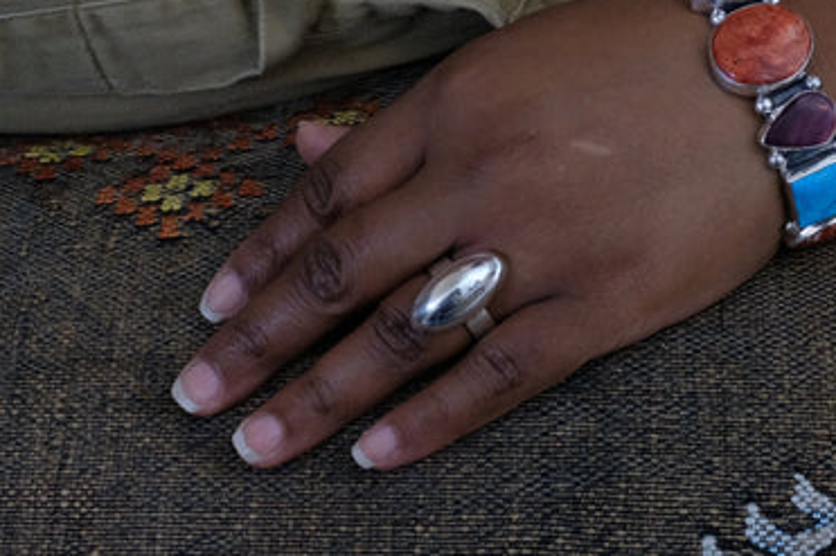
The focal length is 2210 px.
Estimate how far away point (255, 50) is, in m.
0.603
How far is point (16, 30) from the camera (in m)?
0.594
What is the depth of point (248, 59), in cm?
60.4
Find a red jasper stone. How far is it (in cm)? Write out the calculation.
Position in the image: (762, 46)
Opposite edges: (713, 52), (812, 39)
Size in the image = sqrt((812 - 713)**2 + (52 - 39)**2) = 100 px
Real size ~ 2.5 cm
Depth = focal length * real size / size in the image = 2210 * 2.5 / 100 = 55.2 cm
